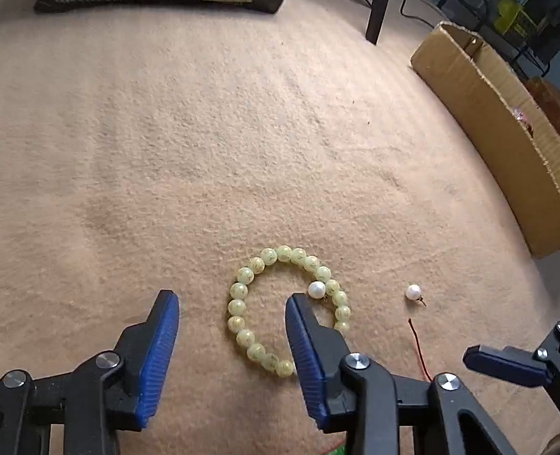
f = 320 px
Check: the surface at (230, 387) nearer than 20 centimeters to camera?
Yep.
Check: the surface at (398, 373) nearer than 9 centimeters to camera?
Nope.
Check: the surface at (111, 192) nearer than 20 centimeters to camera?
Yep.
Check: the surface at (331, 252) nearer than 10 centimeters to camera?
Nope.
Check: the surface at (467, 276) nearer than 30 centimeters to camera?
Yep.
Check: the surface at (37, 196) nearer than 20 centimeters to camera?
Yep.
